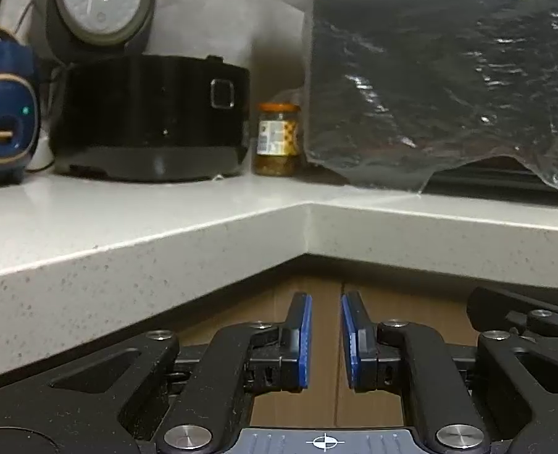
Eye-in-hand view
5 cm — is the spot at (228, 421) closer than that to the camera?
no

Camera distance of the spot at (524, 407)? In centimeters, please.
6.5 cm

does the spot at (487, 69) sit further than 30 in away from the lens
no

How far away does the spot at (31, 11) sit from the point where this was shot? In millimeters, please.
698 mm

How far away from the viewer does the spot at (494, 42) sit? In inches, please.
18.4 in

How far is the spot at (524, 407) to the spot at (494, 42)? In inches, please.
20.2 in

